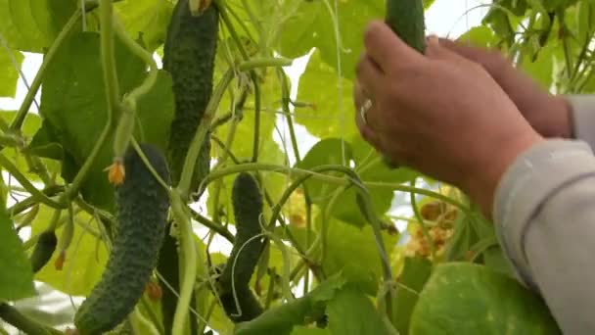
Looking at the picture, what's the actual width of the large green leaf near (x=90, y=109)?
Maybe 12.5 cm.
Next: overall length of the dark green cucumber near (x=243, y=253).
Around 11.4 cm long.
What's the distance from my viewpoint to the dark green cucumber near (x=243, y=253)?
104.5 cm.
